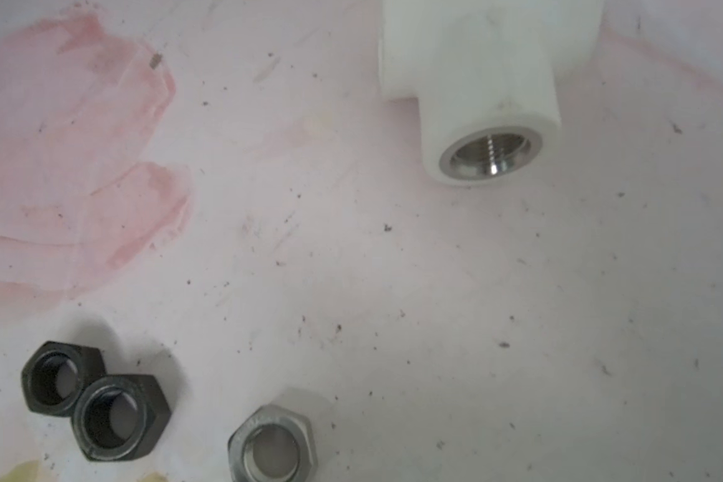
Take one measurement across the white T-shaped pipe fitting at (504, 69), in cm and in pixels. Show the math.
Physical span: about 6.4 cm
Edges: (379, 84), (589, 59)
Apparent span = sqrt((589 - 379)^2 + (84 - 59)^2) = 211 px
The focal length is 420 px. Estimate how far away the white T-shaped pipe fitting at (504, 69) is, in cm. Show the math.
Depth = focal length * physical span / apparent span = 420 * 6.4 / 211 = 12.7 cm
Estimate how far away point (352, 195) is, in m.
0.149
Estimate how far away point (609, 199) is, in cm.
14.2
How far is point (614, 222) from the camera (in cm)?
14.0
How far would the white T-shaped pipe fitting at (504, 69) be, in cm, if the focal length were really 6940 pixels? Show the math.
Depth = focal length * physical span / apparent span = 6940 * 6.4 / 211 = 210.5 cm
